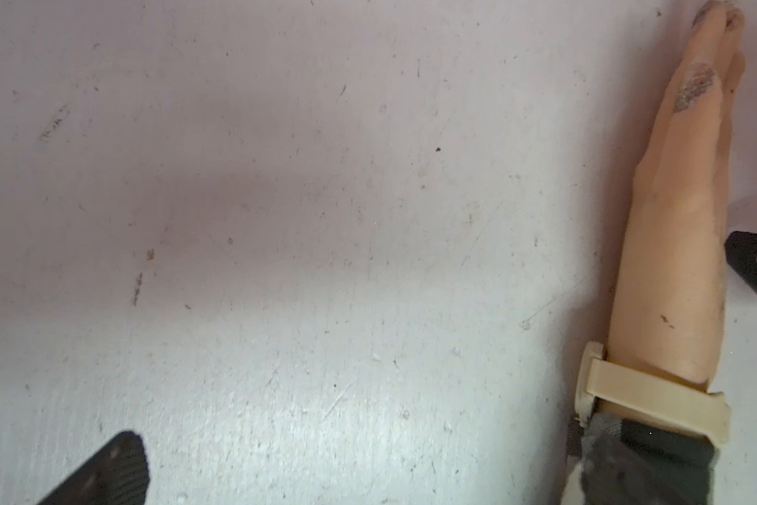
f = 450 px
1. How should I move, left or right, to get my gripper in line with the watch at column 650, row 398? Tell me briefly.
Right for the watch at column 650, row 398.
2. In the direction the gripper is pointing, how far off is the watch at column 650, row 398? Tell me briefly.
Still 64 millimeters.
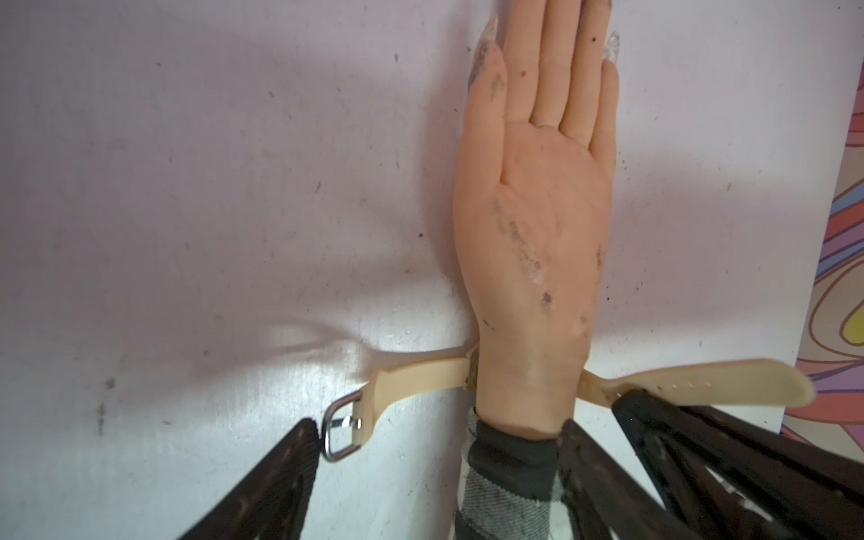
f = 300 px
3. How should I move, left or right, to get my gripper in line with the silver buckle at column 343, row 432? Tell me briefly.
Left for the silver buckle at column 343, row 432.
4. In the direction the gripper is pointing, how far off is the silver buckle at column 343, row 432? Tell me briefly.
Still 25 millimeters.
